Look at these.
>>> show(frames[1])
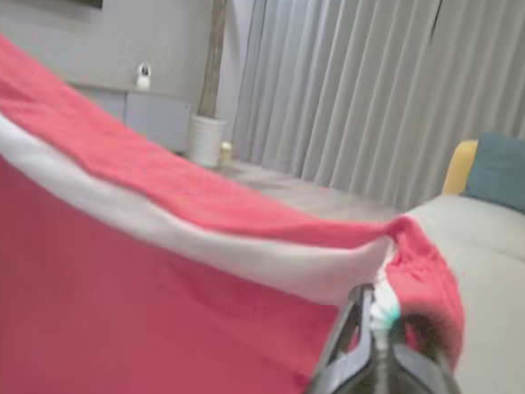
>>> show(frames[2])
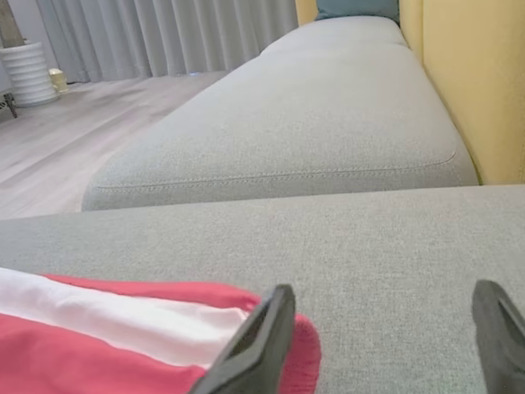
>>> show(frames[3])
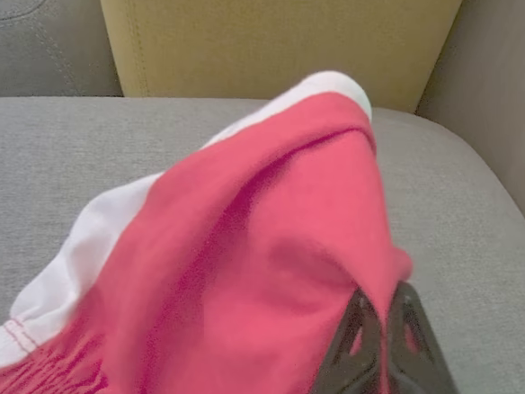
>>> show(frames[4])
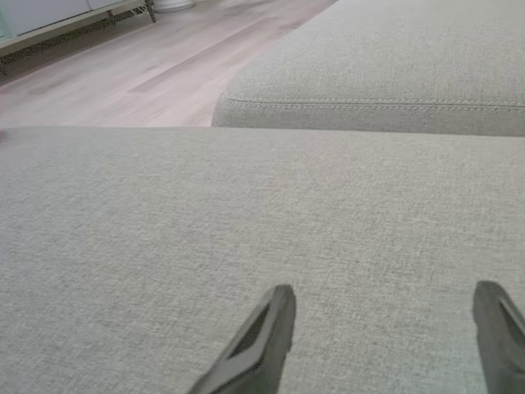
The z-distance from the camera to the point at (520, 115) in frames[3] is 37 cm.
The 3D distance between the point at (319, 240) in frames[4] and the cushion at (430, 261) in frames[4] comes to 5 cm.
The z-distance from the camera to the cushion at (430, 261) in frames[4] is 17 cm.
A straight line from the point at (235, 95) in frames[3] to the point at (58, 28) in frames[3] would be 16 cm long.
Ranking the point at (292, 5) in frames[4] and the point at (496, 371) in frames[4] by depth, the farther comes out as the point at (292, 5) in frames[4].
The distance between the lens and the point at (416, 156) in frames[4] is 27 cm.
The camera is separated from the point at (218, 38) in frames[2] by 379 cm.
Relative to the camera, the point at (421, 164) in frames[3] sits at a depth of 33 cm.
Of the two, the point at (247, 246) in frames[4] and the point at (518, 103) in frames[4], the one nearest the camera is the point at (247, 246) in frames[4].
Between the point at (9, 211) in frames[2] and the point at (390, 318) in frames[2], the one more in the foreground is the point at (390, 318) in frames[2].
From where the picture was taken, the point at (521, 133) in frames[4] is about 41 cm away.
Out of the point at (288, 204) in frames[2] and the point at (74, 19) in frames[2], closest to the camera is the point at (288, 204) in frames[2].
